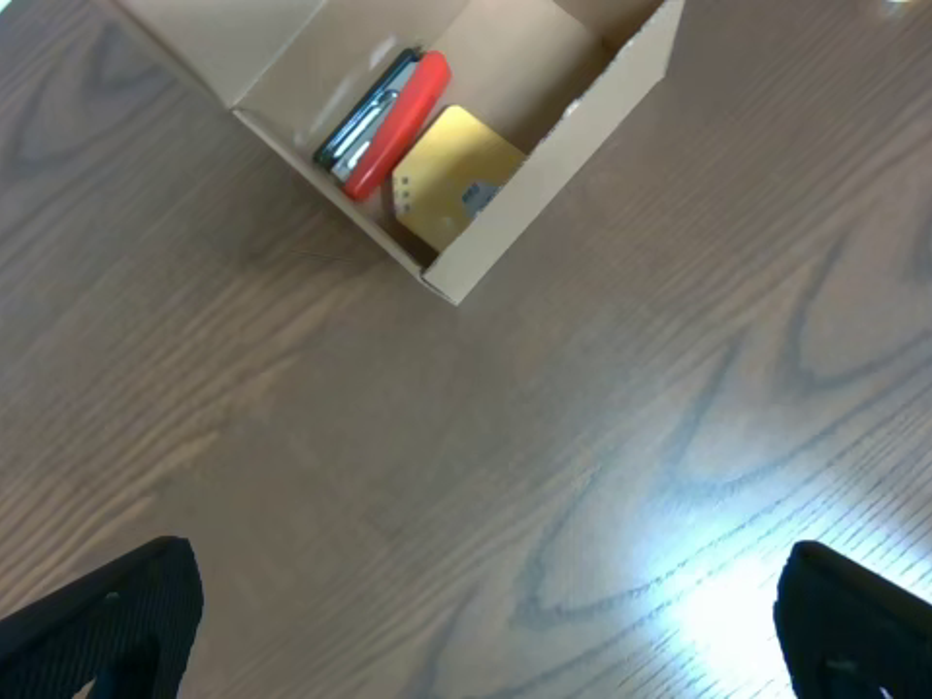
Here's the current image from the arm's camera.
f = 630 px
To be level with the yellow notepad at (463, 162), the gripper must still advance 13.0 inches.
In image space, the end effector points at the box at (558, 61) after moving up.
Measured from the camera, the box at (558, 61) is 15.7 inches away.
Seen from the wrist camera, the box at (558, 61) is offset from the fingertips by 1.9 inches right.
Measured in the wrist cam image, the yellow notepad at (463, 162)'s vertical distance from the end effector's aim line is 0.2 inches up.
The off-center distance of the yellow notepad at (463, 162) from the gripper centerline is 0.5 inches left.
